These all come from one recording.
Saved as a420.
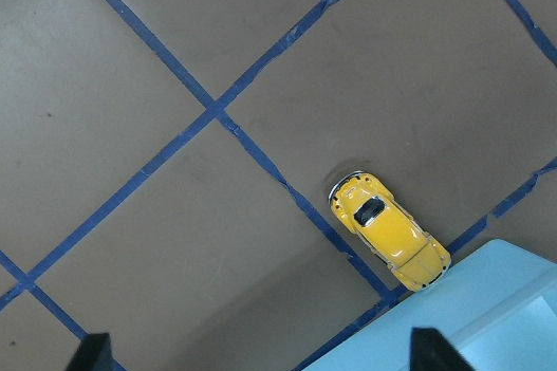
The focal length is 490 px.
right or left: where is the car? right
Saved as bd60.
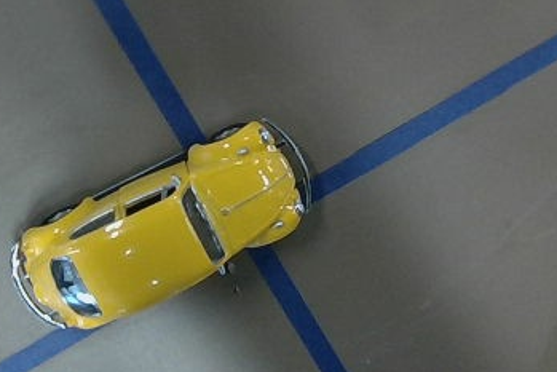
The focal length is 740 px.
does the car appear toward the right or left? left
